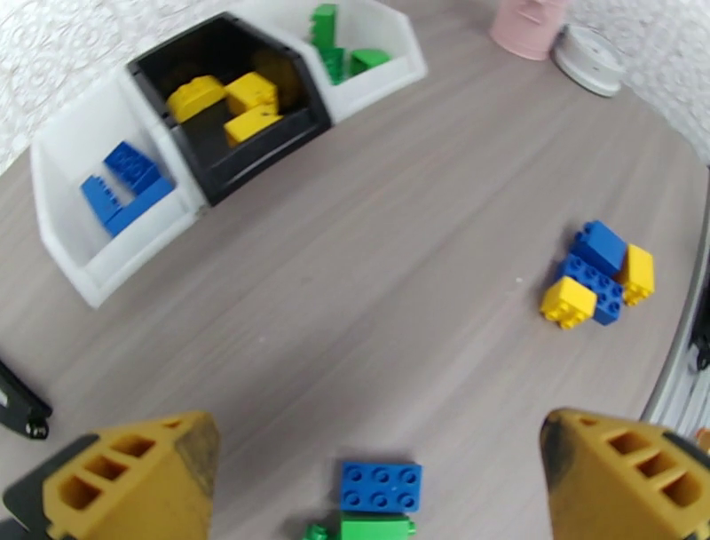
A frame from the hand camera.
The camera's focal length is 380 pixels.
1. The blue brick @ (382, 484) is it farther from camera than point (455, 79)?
no
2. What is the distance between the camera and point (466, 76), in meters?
Approximately 0.379 m.
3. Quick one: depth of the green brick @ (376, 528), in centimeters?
Somewhere near 16.6 cm.
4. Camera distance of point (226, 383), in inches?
Around 8.8 in.
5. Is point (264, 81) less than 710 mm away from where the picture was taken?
yes
